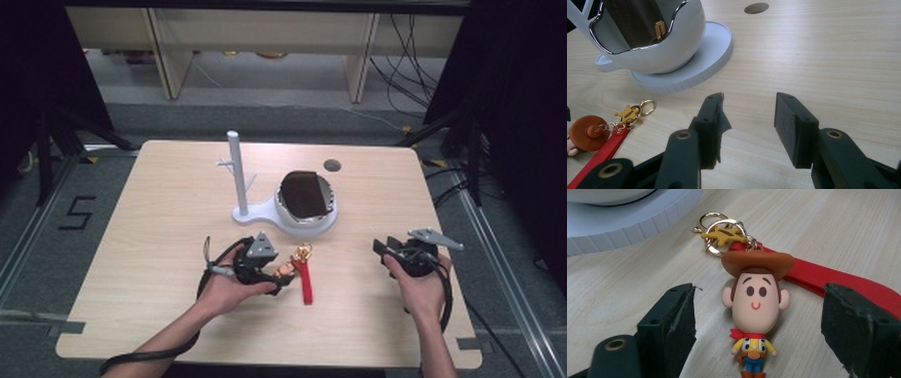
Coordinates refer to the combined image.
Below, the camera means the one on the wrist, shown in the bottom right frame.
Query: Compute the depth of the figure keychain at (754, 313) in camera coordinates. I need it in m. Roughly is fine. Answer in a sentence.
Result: From the viewpoint of this photo, the figure keychain at (754, 313) is 0.11 meters away.
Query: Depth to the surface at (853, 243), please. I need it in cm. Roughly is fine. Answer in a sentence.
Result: Measured from the camera, the surface at (853, 243) is 16 centimeters away.
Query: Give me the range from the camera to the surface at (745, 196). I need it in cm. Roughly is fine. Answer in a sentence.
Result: From where the picture was taken, the surface at (745, 196) is about 19 centimeters away.
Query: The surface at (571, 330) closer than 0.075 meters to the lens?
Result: No.
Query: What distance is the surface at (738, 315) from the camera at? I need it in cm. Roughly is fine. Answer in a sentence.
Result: The surface at (738, 315) has a depth from the camera of 11 centimeters.
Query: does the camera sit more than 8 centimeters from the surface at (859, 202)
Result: Yes.
